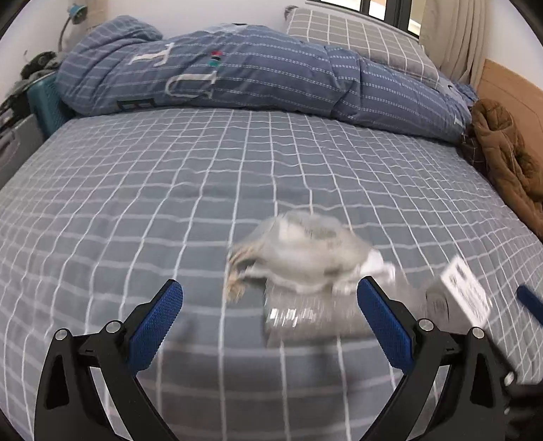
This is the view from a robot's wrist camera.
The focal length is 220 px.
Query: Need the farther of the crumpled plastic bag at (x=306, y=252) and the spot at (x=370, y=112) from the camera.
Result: The spot at (x=370, y=112)
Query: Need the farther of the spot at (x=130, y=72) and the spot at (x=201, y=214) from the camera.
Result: The spot at (x=130, y=72)
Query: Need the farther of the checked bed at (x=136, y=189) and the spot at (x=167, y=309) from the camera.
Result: The checked bed at (x=136, y=189)
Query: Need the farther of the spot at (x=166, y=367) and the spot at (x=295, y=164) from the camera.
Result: The spot at (x=295, y=164)
